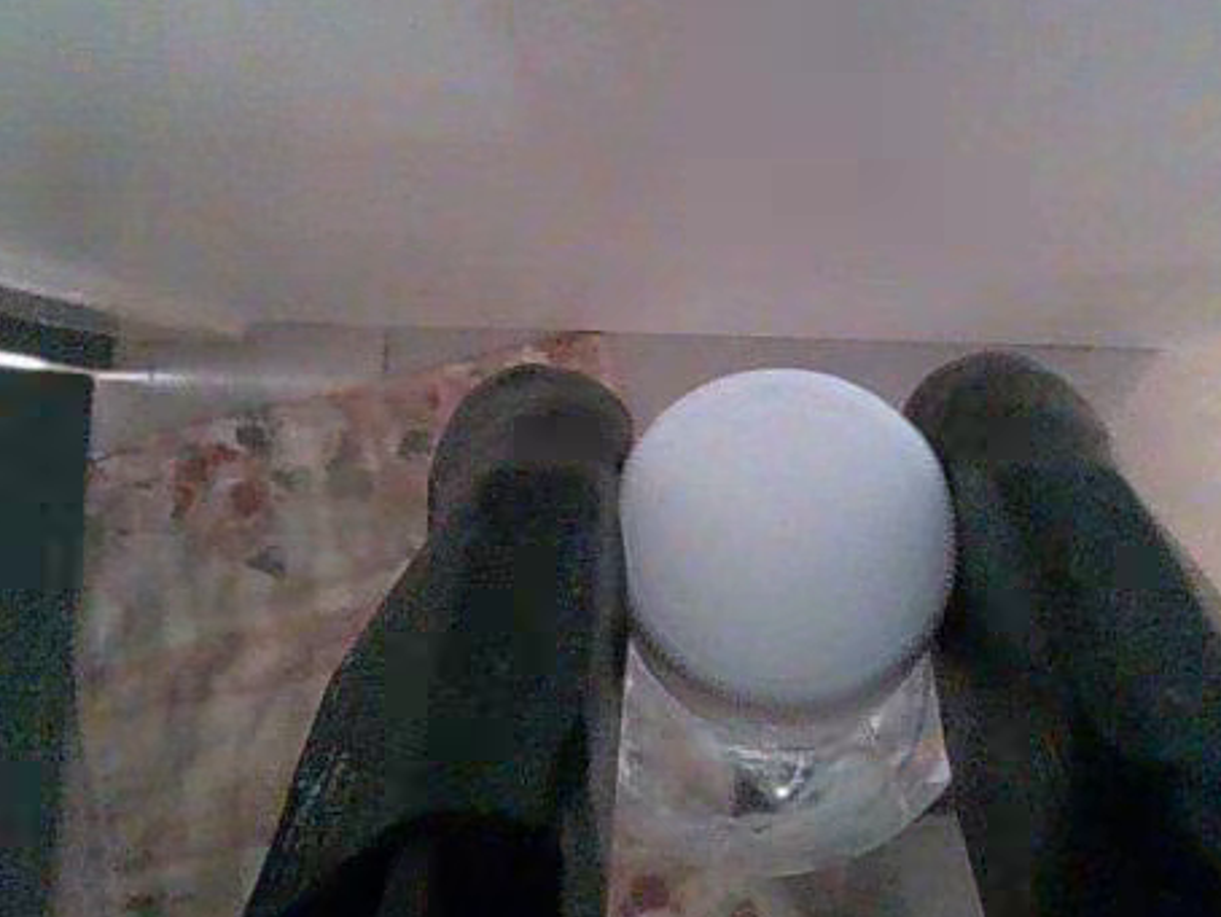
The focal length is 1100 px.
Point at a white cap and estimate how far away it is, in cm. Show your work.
Location: (783, 501)
Opposite edges: (786, 372), (786, 708)
Size in pixels = 708 - 372 = 336 px
Real size ≈ 2.6 cm
Depth = focal length · real size / size in pixels = 1100 · 2.6 / 336 = 8.5 cm
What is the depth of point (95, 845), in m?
0.647
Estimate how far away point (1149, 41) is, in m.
0.176
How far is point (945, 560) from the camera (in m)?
0.080
